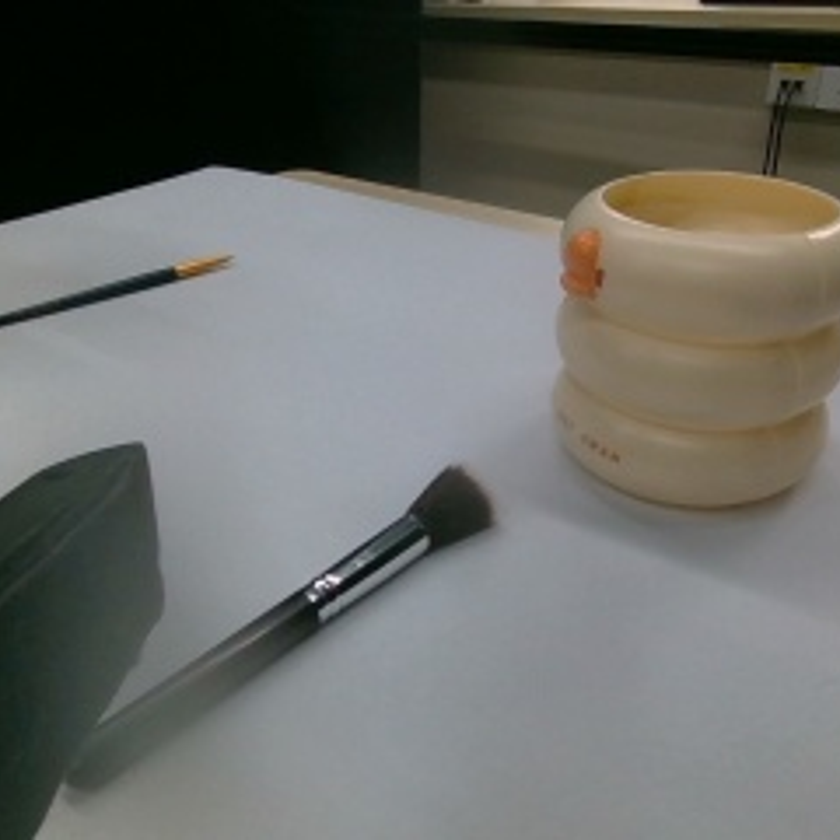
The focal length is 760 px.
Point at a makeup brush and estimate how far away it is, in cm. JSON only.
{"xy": [446, 516], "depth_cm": 25.6}
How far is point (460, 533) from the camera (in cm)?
25.7
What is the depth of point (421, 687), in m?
0.208
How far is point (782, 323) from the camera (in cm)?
23.0
